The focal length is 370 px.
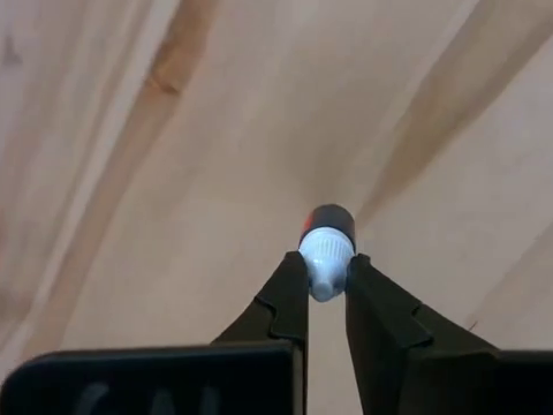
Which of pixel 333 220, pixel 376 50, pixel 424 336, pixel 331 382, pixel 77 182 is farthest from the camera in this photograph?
pixel 331 382

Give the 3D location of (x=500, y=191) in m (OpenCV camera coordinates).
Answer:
(0.095, -0.007, 0.151)

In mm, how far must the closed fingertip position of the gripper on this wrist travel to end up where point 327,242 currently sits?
11

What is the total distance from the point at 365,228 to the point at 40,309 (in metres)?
0.16

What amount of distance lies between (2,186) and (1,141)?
0.02 metres

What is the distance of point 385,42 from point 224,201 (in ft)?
0.30

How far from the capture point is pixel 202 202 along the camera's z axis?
0.539ft

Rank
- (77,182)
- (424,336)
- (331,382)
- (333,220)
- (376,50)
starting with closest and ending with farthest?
1. (424,336)
2. (333,220)
3. (376,50)
4. (77,182)
5. (331,382)

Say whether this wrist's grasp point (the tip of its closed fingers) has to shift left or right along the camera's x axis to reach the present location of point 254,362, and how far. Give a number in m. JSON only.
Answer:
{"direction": "left", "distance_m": 0.020}

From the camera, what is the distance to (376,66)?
14.0 cm

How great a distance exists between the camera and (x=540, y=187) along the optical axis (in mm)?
149

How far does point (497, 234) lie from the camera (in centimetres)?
15.6

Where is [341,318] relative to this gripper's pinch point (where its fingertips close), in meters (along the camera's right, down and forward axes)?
(0.014, 0.034, 0.069)

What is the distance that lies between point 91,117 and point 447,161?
0.15 m

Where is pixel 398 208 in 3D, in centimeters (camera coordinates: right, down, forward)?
(5.2, 0.0, 15.6)

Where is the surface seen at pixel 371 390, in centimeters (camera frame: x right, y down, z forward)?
(2.0, 3.8, 7.5)

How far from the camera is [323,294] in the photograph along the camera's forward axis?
0.10 m

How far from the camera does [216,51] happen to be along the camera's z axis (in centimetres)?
14.5

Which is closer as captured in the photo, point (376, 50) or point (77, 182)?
point (376, 50)

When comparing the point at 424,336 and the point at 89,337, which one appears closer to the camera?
the point at 424,336

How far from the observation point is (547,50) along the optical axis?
133 millimetres

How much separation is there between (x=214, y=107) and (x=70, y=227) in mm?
88

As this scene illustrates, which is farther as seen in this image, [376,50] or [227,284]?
[227,284]

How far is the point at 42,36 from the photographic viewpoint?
0.492 feet

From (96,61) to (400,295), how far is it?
0.14 m

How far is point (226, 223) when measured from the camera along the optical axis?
166 millimetres

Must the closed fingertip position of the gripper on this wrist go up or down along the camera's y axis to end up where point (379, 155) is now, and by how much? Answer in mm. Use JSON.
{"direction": "up", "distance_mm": 42}
